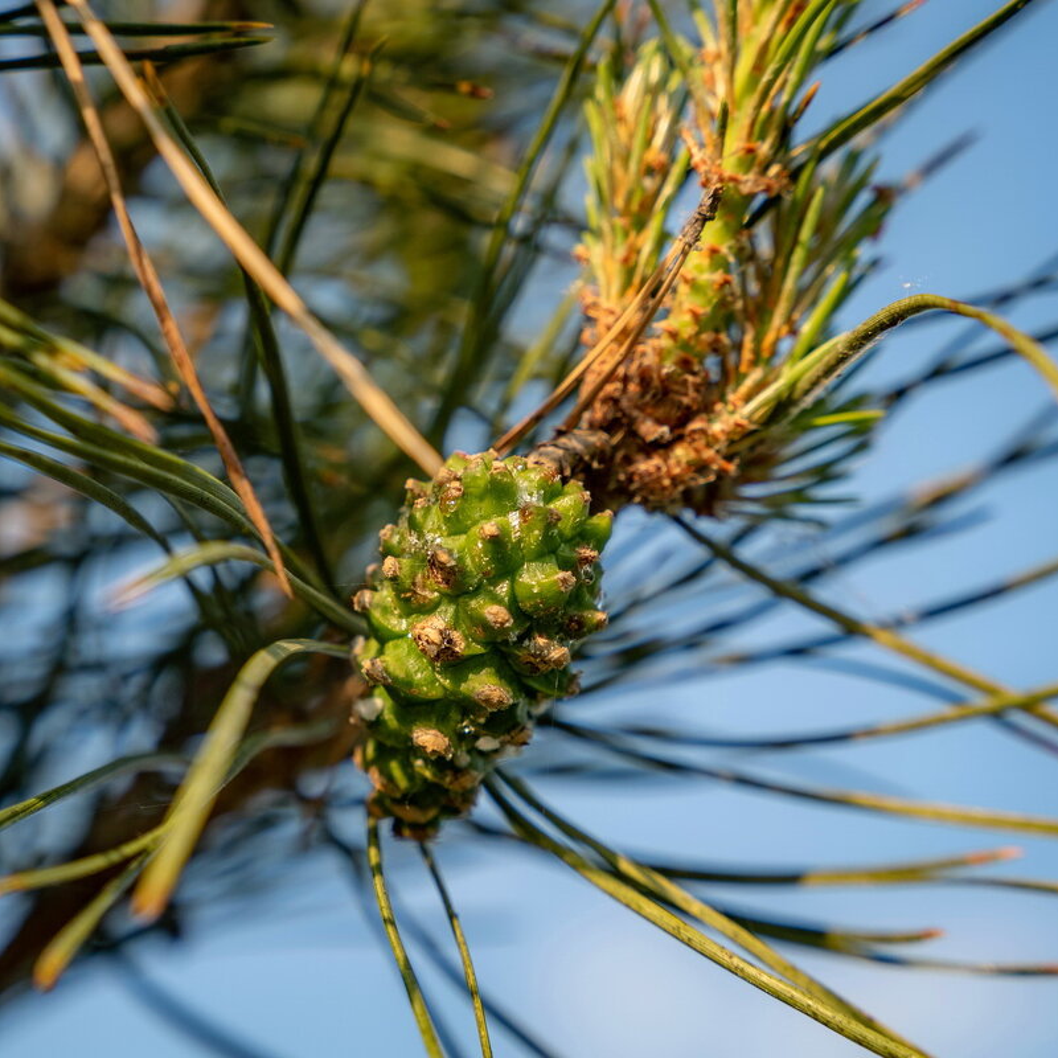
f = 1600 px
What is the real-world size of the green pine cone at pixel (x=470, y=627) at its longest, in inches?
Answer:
1.2
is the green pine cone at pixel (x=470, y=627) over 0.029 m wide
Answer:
no
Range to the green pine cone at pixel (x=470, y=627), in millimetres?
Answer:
120
